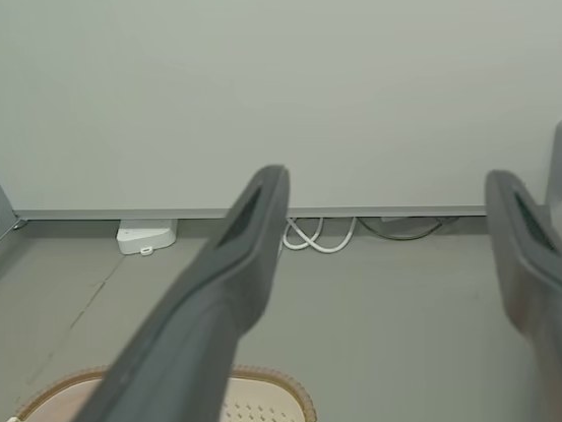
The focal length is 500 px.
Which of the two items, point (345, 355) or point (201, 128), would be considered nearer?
point (345, 355)

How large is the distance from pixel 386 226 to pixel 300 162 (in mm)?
222

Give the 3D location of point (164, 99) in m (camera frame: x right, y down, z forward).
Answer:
(-0.168, -0.165, 0.762)

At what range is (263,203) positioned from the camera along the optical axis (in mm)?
97

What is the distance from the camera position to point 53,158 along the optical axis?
2.871 feet

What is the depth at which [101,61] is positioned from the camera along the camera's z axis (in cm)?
74.5

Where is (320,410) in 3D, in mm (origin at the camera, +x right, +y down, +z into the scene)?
(51, 246, 644)

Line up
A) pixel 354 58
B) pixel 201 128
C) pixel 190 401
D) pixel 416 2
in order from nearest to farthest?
1. pixel 190 401
2. pixel 416 2
3. pixel 354 58
4. pixel 201 128

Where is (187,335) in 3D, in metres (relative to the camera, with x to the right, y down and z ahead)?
(-0.013, 0.017, 0.076)

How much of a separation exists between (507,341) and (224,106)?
525mm

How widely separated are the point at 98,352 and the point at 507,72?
0.70 metres

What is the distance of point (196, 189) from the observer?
0.86 meters

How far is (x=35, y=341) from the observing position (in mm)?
826

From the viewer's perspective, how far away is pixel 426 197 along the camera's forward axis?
0.78 m

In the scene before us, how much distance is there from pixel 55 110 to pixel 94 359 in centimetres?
36.8

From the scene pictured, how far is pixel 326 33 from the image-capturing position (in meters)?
0.64

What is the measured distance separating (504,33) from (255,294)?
0.63m

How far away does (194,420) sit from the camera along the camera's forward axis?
0.07m

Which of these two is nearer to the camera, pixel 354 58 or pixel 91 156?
pixel 354 58

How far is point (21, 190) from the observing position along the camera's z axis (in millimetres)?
936

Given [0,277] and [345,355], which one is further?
[0,277]

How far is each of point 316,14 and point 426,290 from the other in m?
0.44

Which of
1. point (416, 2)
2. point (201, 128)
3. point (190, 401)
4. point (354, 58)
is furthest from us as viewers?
point (201, 128)
